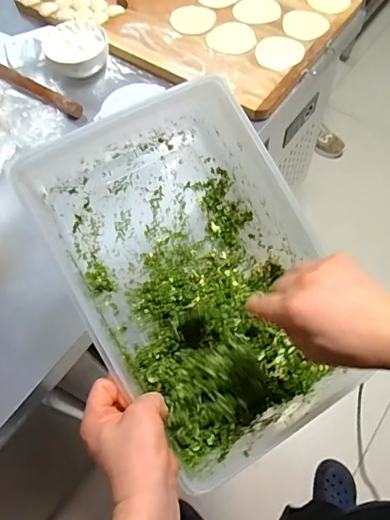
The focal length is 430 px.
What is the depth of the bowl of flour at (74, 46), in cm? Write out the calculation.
Opposite edges: (41, 49), (108, 49)
Actual size ~ 13.3 cm
Apparent size = 108 - 41 = 67 px
Depth = focal length * actual size / apparent size = 430 * 13.3 / 67 = 85.4 cm
